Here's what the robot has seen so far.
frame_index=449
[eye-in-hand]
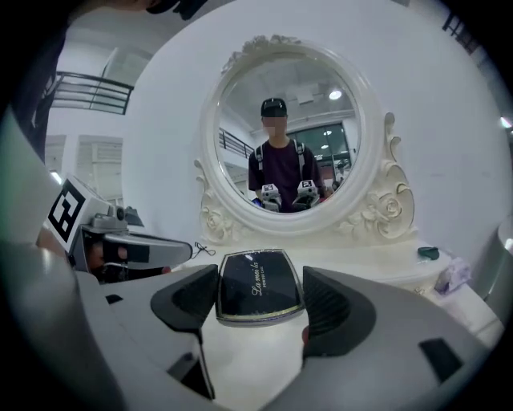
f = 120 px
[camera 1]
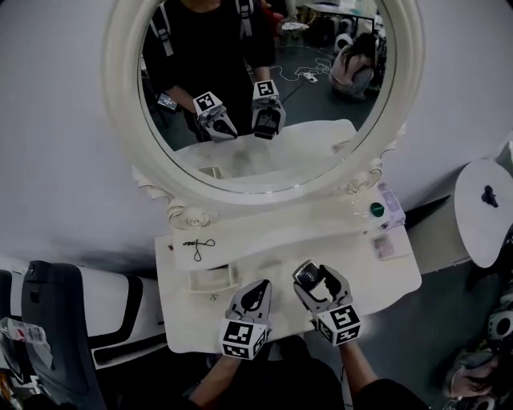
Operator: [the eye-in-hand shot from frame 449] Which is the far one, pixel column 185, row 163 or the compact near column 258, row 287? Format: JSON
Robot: {"estimate": "pixel column 185, row 163"}
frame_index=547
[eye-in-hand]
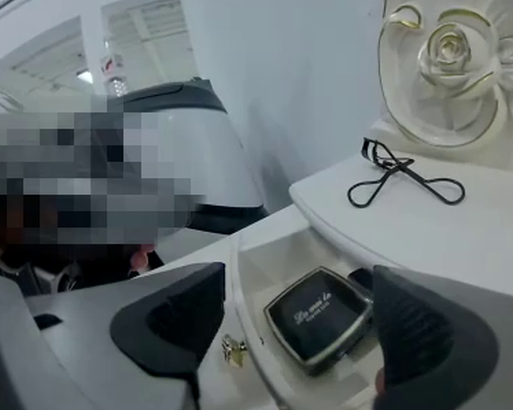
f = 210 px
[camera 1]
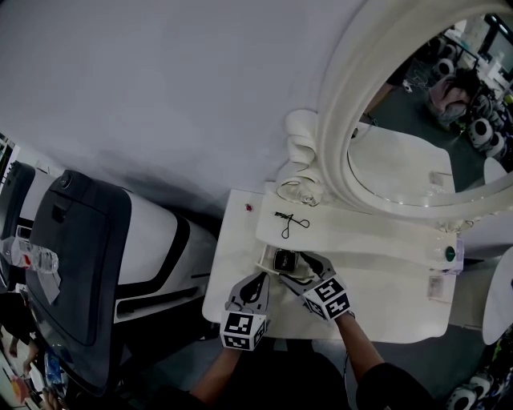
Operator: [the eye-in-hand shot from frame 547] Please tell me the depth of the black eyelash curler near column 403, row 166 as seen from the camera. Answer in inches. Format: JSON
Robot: {"estimate_in": 5.5}
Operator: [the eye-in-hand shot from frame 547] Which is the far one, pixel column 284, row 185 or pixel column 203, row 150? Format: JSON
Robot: {"estimate": "pixel column 284, row 185"}
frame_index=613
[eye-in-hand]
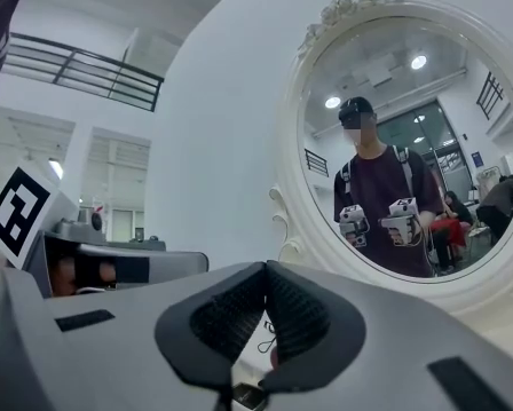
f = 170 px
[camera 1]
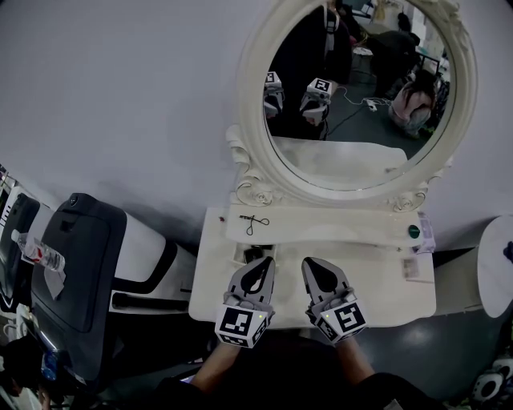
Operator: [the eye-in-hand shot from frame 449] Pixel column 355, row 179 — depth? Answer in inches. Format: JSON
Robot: {"estimate_in": 9.3}
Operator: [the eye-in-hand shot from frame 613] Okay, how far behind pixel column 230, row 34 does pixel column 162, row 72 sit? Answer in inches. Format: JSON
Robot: {"estimate_in": 68.2}
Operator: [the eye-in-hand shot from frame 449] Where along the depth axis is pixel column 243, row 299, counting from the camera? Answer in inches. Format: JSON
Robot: {"estimate_in": 3.0}
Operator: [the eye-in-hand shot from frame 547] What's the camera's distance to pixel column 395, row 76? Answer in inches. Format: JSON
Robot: {"estimate_in": 5.8}
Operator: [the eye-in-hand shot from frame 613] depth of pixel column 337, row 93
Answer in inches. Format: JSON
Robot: {"estimate_in": 12.9}
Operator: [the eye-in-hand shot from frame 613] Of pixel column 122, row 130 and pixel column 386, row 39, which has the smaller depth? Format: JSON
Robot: {"estimate": "pixel column 386, row 39"}
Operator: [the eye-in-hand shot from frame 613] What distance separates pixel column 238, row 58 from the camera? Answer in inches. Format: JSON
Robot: {"estimate_in": 24.2}
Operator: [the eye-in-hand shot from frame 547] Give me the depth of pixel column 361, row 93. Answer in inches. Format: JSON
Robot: {"estimate_in": 9.3}
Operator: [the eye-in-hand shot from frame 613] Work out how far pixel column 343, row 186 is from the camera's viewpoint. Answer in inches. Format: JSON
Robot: {"estimate_in": 13.0}
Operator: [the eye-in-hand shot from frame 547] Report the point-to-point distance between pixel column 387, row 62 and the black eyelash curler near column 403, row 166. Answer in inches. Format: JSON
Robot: {"estimate_in": 4.3}
